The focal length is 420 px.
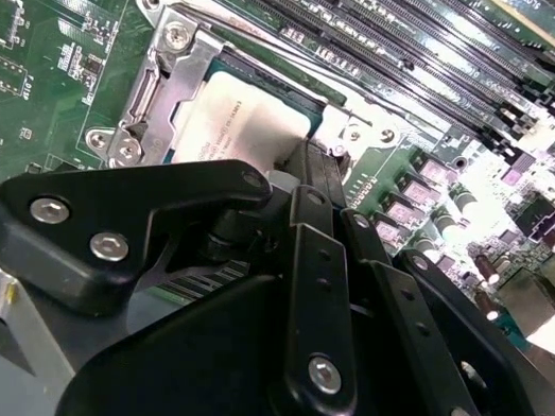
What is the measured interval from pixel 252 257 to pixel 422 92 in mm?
86

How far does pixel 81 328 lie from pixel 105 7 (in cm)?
11.2

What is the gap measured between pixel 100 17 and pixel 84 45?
0.038ft

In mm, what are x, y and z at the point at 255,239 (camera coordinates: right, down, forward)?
(-6, 8, 115)

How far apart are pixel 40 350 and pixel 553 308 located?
0.179 m

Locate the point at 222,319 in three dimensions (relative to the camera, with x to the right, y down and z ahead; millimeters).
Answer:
(-10, 20, 76)

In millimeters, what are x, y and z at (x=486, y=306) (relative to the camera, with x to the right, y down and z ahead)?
(95, 45, 191)

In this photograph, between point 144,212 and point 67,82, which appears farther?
point 67,82

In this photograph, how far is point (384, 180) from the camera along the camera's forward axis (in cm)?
16.8

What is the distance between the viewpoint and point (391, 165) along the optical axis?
164 mm

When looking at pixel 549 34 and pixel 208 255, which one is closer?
pixel 208 255

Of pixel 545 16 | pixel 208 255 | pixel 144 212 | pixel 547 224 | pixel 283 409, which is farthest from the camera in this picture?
pixel 547 224

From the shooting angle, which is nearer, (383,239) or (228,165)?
(228,165)

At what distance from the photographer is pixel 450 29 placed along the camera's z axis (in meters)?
0.137

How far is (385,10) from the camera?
5.26 inches

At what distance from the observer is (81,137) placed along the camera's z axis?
16.1cm

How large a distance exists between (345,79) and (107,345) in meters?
0.114

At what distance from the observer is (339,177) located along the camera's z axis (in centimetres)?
15.1

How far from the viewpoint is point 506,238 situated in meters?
0.180

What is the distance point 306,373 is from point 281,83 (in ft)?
0.351

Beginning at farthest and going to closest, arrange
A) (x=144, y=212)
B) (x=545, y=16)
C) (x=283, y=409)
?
1. (x=545, y=16)
2. (x=144, y=212)
3. (x=283, y=409)

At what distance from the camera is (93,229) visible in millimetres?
75

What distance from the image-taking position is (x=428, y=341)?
0.084 m
